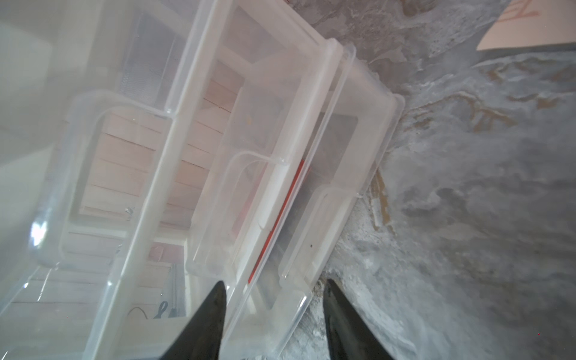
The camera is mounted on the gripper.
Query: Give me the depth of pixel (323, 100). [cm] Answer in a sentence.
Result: Looking through the camera, pixel (323, 100) is about 12.1 centimeters away.
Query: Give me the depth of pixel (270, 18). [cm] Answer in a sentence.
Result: Looking through the camera, pixel (270, 18) is about 10.4 centimeters away.
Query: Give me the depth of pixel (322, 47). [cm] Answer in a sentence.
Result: Looking through the camera, pixel (322, 47) is about 12.0 centimeters away.
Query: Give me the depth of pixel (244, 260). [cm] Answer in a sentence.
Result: Looking through the camera, pixel (244, 260) is about 13.6 centimeters away.
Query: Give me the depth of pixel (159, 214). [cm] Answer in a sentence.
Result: Looking through the camera, pixel (159, 214) is about 10.0 centimeters away.
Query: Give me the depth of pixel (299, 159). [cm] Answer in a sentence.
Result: Looking through the camera, pixel (299, 159) is about 12.6 centimeters away.
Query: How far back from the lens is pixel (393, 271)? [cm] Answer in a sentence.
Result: Along the camera's viewing axis, pixel (393, 271) is 12.7 centimeters out.
